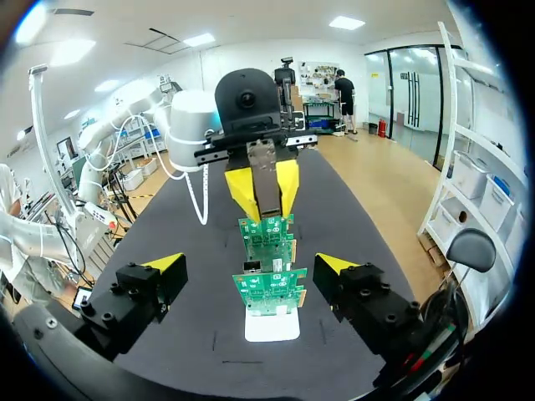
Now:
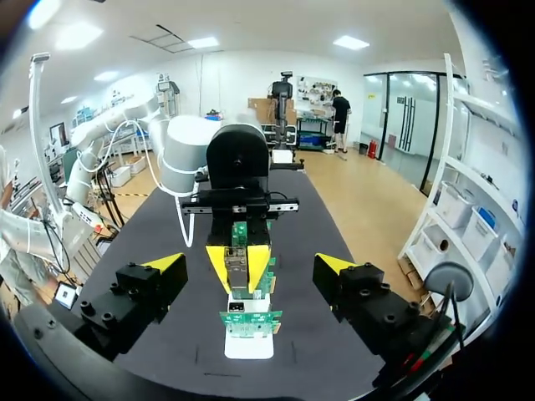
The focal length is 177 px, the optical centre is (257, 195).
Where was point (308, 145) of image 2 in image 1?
[317, 129]
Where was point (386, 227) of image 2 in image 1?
[404, 204]
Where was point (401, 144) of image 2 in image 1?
[410, 120]
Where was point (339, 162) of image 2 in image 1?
[350, 143]
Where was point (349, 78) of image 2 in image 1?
[350, 58]
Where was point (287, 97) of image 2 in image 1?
[290, 83]
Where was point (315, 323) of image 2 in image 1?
hidden
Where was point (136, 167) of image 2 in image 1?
[148, 169]
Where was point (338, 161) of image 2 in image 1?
[349, 142]
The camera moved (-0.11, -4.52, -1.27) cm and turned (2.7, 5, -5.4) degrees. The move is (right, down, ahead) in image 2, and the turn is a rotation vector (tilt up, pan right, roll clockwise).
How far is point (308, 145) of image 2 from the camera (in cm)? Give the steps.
Match in image 1: (317, 129)
Lens distortion: too large to triangulate
Depth ≈ 368.4 cm
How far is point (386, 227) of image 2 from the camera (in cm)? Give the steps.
Match in image 1: (404, 204)
Lens distortion: too large to triangulate
Depth ≈ 151.6 cm
